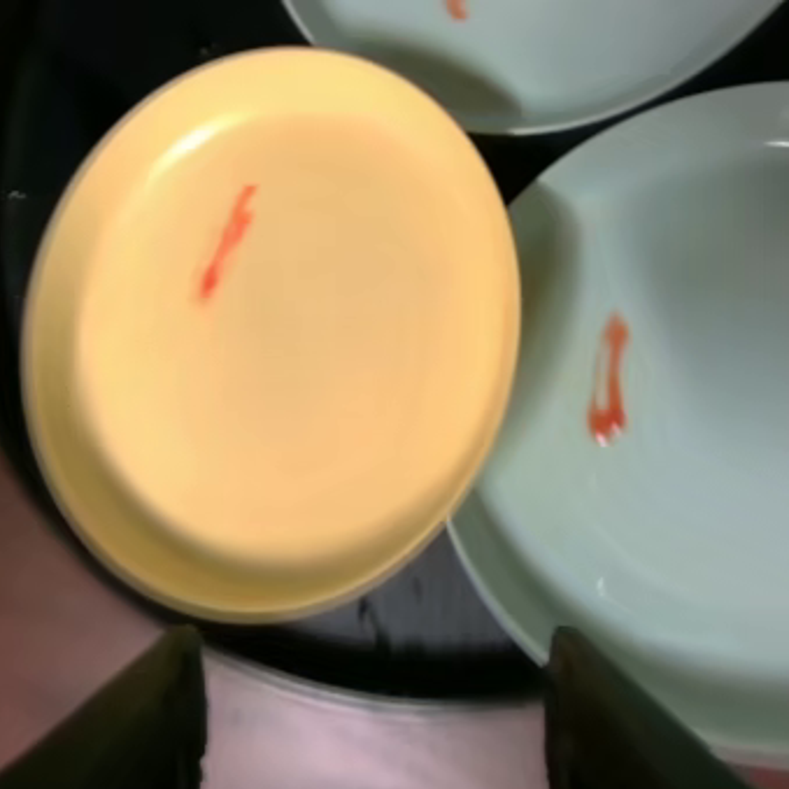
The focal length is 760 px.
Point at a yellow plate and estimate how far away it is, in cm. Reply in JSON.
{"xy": [271, 306], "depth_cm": 25.9}
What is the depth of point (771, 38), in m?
0.222
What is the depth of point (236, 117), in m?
0.248
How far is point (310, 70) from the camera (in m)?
0.233
